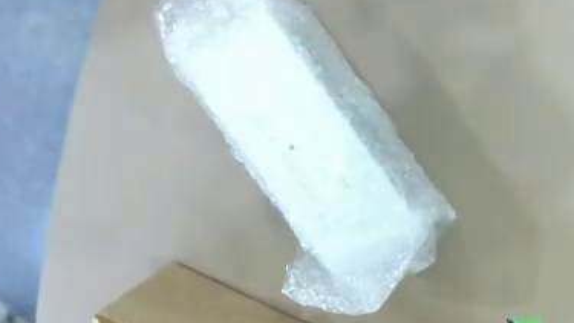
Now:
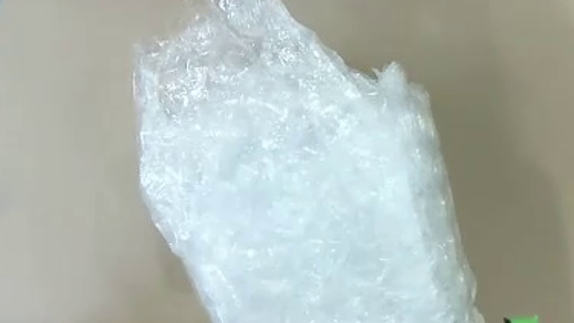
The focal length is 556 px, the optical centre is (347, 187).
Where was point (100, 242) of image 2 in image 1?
[176, 177]
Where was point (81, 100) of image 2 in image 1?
[146, 96]
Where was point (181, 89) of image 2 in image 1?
[172, 15]
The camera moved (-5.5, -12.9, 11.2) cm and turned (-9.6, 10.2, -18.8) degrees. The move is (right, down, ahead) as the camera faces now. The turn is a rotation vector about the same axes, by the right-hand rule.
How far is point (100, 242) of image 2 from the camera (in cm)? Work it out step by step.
Match in image 1: (176, 177)
Lens distortion: too large to triangulate
Estimated depth ≈ 20.5 cm
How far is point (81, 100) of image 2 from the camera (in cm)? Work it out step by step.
Match in image 1: (146, 96)
Lens distortion: too large to triangulate
Estimated depth ≈ 18.7 cm
